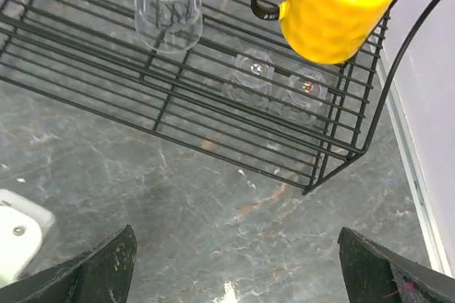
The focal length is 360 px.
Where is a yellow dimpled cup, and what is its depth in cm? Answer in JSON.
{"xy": [336, 4], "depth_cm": 28.9}
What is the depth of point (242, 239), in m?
0.452
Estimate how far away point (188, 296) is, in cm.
42.8
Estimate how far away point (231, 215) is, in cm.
45.6
